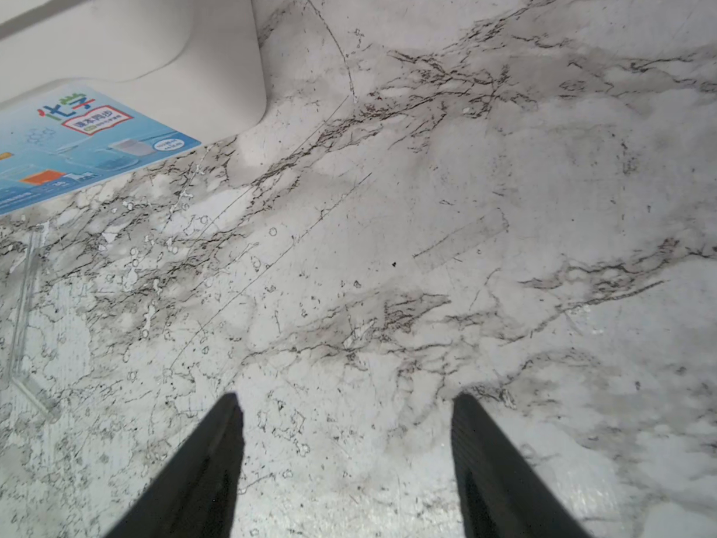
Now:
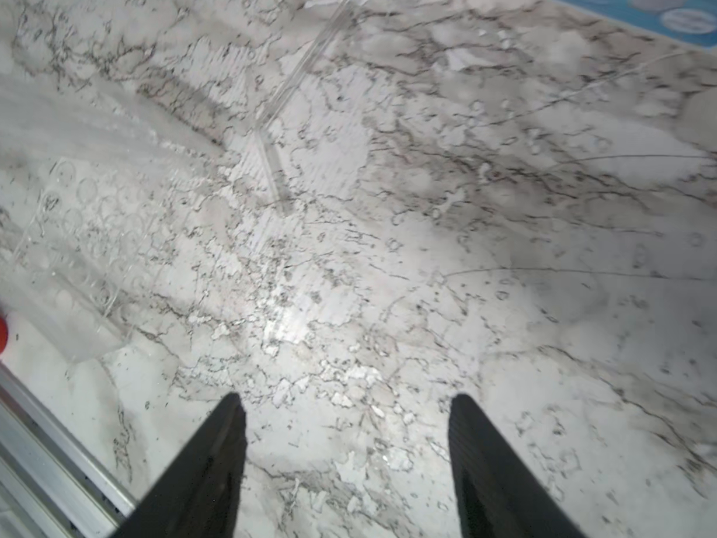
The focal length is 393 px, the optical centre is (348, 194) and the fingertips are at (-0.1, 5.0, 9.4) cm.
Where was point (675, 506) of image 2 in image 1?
[359, 390]
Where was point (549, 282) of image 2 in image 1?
[223, 319]
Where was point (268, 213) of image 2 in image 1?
[47, 427]
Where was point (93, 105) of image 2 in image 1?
out of view
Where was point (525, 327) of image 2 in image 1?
[228, 358]
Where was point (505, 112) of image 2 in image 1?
[149, 242]
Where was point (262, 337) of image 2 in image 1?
[84, 526]
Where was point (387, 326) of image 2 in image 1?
[156, 435]
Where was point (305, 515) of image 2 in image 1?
out of view
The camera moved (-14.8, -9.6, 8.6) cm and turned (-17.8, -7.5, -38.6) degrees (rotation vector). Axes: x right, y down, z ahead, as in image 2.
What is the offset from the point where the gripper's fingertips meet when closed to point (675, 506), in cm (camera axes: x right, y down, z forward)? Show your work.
In image 1: (359, 390)
Lens distortion: small
Corrected for the turn = (359, 390) rotated by (17.8, 7.5, 38.6) degrees = (328, 246)
Disparity in x = 328 - 675 = -347 px
Pixels from centre = 328 - 348 = -20 px
Depth = (focal length * move right - pixels from centre * move ahead) / disparity = (393 * (-14.8) - (-20) * 8.6) / (-347) = (-5816.4 - (-172)) / (-347) = -5644.4 / (-347) = 16.3 cm
Right of the camera ~ 13.6 cm
Down from the camera ~ 12.2 cm
Offset = (right, down, depth) - fingertips = (13.6, 12.2, 16.3) - (-0.1, 5.0, 9.4) = (13.7, 7.2, 6.9) cm
Is that point where the fingertips would close? no
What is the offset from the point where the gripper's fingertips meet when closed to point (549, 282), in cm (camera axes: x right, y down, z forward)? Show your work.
In image 1: (223, 319)
Lens distortion: small
Corrected for the turn = (223, 319) rotated by (17.8, 7.5, 38.6) degrees = (267, 117)
Disparity in x = 267 - 549 = -282 px
Pixels from centre = 267 - 348 = -81 px
Depth = (focal length * move right - pixels from centre * move ahead) / disparity = (393 * (-14.8) - (-81) * 8.6) / (-282) = (-5816.4 - (-696.6)) / (-282) = -5119.8 / (-282) = 18.2 cm
Right of the camera ~ 9.3 cm
Down from the camera ~ 3.8 cm
Offset = (right, down, depth) - fingertips = (9.3, 3.8, 18.2) - (-0.1, 5.0, 9.4) = (9.4, -1.2, 8.8) cm
Is that point where the fingertips would close? no
